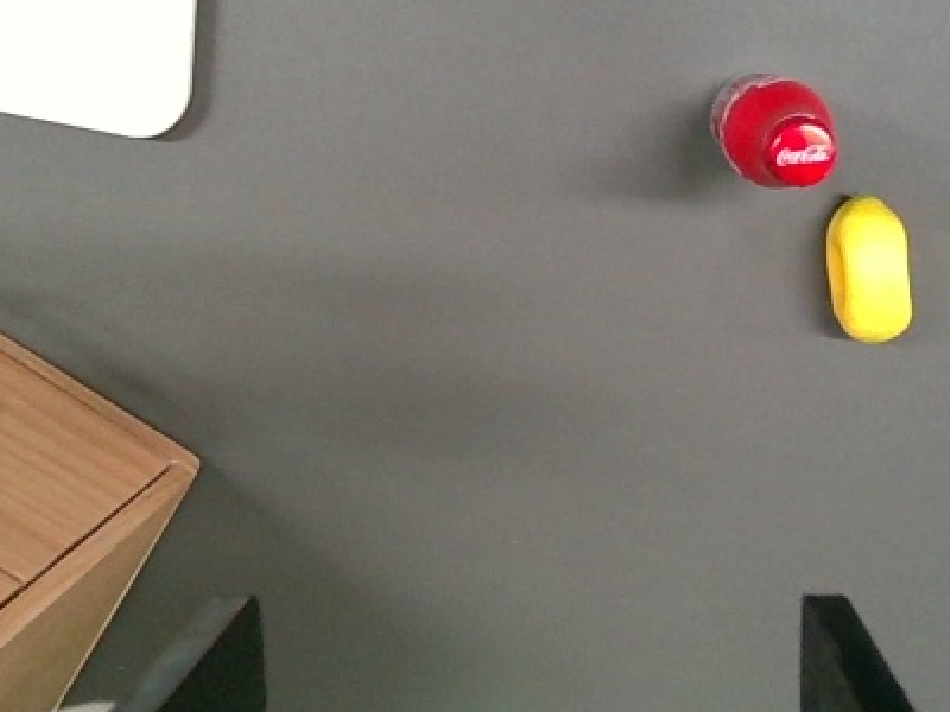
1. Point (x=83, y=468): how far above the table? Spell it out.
seven centimetres
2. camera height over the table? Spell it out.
fifty-five centimetres
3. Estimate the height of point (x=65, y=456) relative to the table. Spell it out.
seven centimetres
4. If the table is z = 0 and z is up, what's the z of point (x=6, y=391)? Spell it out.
five centimetres
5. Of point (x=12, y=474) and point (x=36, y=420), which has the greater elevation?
point (x=12, y=474)
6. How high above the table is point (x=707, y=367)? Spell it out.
zero centimetres
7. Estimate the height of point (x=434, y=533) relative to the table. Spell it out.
zero centimetres
